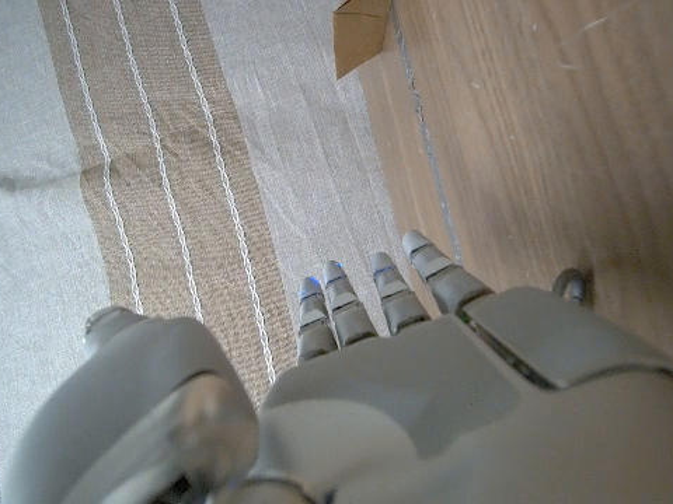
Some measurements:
what is distance of the bag located at x=358, y=35 to the camera
Tell me briefly.
Somewhere near 0.318m.

Figure out whether the point at x=471, y=219 or the point at x=567, y=112 is nearer the camera. Tell me briefly.
The point at x=567, y=112 is closer.

From the viewpoint of this shot, is the point at x=16, y=154 under 1m away? Yes or no?
yes

So which is further, the point at x=471, y=144 or the point at x=340, y=223? Tell me briefly.
It would be the point at x=340, y=223.

the depth at the point at x=251, y=210? Tell me briefly.
Its depth is about 0.556m.

Has the point at x=281, y=352 got more than 0.7m of space between it and the camera? Yes or no?
no

